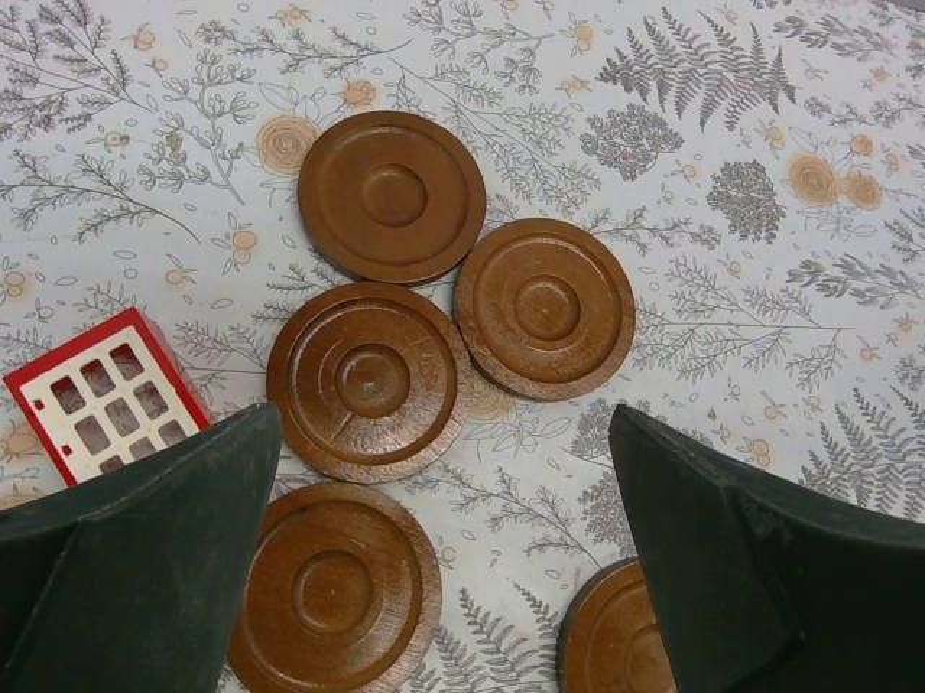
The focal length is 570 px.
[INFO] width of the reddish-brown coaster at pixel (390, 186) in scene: 4 in.
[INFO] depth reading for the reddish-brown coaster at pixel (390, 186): 13 in.
